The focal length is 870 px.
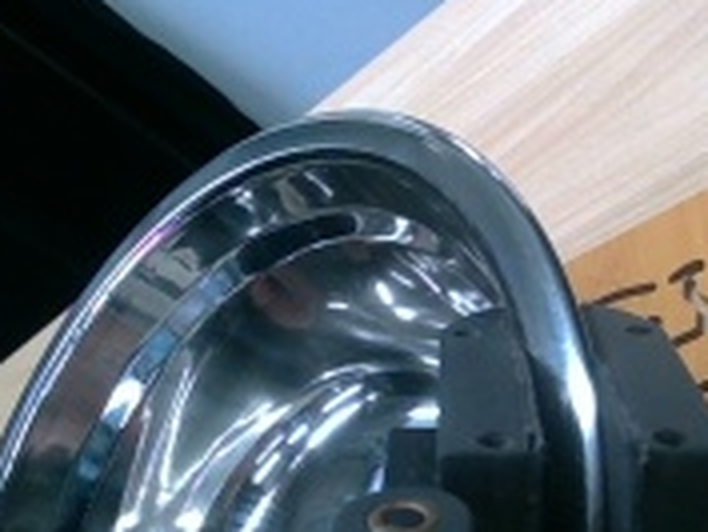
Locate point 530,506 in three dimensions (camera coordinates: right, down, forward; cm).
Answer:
(1.6, 2.2, 7.7)

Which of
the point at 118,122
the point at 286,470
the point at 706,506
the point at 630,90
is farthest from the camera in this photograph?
the point at 118,122

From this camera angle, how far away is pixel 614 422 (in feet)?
0.270

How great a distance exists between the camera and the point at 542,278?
101mm

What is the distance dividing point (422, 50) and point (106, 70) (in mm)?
1392

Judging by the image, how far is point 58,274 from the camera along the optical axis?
5.372 ft

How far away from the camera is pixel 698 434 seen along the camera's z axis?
0.077 metres

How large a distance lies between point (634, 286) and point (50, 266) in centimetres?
153.5

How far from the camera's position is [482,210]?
12.0cm

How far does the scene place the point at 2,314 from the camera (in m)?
1.605

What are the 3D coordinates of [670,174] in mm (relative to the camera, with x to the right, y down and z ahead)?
(87, -26, 233)

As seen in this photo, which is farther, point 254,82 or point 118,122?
point 254,82

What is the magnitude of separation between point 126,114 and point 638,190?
1491mm

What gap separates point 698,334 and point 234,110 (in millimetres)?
1899

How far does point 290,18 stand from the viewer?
195.9cm

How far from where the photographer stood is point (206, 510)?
0.632ft

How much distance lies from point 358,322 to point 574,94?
0.147 metres

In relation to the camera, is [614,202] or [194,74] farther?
[194,74]

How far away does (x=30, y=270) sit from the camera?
1615 millimetres

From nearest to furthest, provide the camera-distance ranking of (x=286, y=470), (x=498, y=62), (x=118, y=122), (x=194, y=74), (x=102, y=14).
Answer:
1. (x=286, y=470)
2. (x=498, y=62)
3. (x=118, y=122)
4. (x=102, y=14)
5. (x=194, y=74)

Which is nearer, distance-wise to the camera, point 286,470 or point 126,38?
point 286,470

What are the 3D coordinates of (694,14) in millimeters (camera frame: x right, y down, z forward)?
(107, -79, 266)
